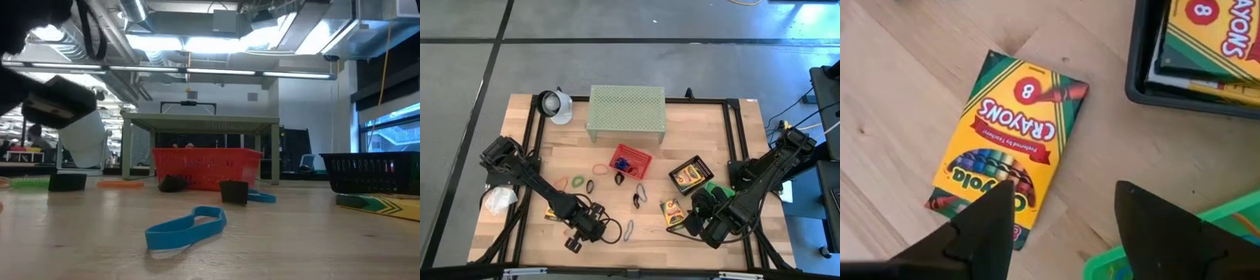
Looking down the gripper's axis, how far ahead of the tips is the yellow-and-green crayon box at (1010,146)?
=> 9.1 centimeters
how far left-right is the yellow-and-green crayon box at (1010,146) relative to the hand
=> 2.8 centimeters to the left
